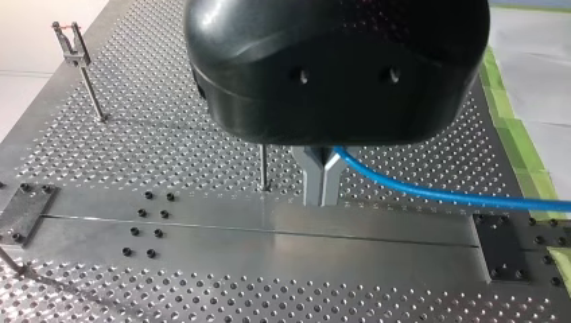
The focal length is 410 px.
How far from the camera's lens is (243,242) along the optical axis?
527 millimetres

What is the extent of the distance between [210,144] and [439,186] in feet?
1.159

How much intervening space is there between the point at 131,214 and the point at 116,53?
40.8 cm

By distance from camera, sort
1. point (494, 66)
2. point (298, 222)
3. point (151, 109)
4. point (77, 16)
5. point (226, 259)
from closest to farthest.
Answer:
point (226, 259), point (298, 222), point (151, 109), point (494, 66), point (77, 16)

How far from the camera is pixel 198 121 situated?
681mm

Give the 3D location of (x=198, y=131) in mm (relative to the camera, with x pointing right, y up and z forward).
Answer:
(-147, 64, 666)

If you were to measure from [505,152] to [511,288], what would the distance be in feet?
0.800

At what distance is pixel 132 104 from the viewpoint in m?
0.706

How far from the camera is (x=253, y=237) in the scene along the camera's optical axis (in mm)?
533

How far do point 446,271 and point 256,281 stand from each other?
0.235 metres

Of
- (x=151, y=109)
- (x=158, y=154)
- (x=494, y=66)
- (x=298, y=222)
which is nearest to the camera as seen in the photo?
(x=298, y=222)

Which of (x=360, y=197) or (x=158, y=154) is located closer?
(x=360, y=197)

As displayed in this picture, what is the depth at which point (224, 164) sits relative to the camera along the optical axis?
61.8cm

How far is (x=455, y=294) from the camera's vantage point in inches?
19.25

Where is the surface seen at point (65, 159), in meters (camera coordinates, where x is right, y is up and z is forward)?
(-0.334, 0.017, 0.615)

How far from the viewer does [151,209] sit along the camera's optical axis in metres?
0.558

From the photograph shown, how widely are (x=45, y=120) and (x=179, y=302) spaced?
41.1cm

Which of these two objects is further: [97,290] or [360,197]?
[360,197]

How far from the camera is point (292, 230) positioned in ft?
1.779

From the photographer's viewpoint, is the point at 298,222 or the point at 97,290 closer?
the point at 97,290

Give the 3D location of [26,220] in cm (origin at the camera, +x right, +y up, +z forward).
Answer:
(-34.3, -6.5, 53.6)

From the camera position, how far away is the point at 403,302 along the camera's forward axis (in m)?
0.480

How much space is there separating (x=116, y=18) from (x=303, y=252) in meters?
0.703
